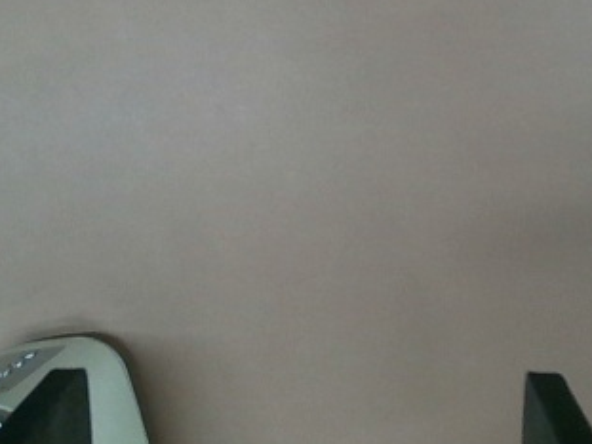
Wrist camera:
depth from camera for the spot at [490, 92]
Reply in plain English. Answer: The spot at [490, 92] appears at a camera distance of 62.4 centimetres.
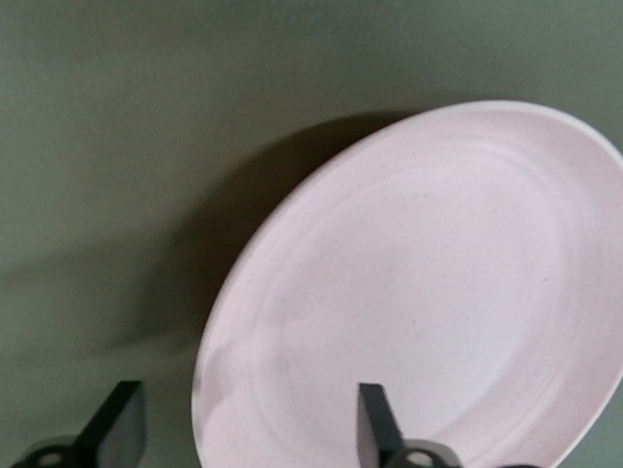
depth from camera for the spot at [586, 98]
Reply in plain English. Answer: The spot at [586, 98] appears at a camera distance of 22.2 centimetres.
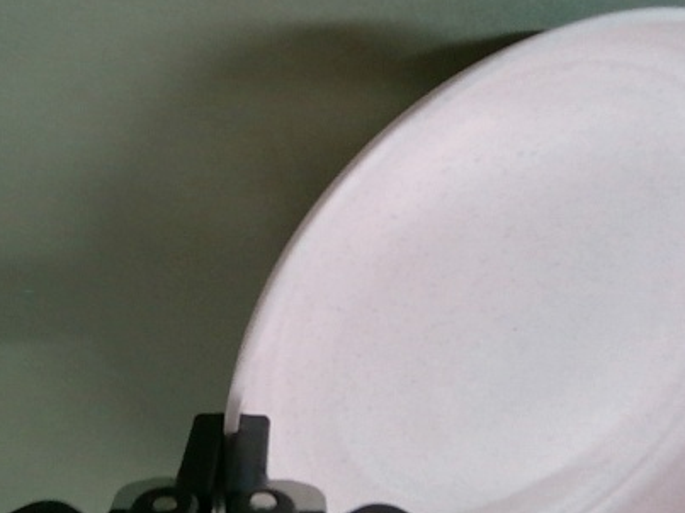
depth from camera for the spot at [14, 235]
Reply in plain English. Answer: The spot at [14, 235] appears at a camera distance of 22.4 centimetres.
